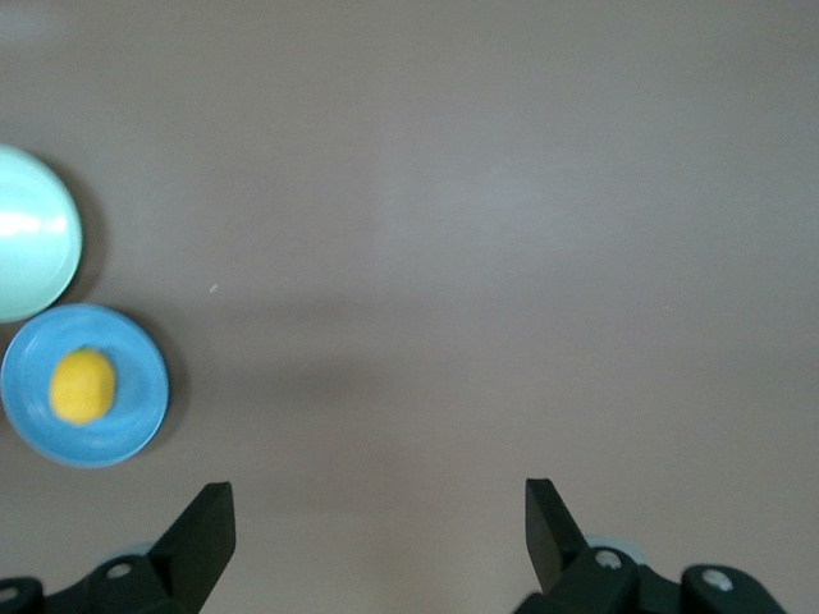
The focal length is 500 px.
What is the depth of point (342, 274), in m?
0.60
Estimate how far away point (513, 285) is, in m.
0.60
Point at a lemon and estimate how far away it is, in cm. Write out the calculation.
Position in the image: (83, 380)
Edges: (82, 349), (82, 425)
Apparent size = 425 - 349 = 76 px
Real size ≈ 8.7 cm
Depth = focal length * real size / apparent size = 500 * 8.7 / 76 = 57.2 cm
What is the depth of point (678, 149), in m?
0.58
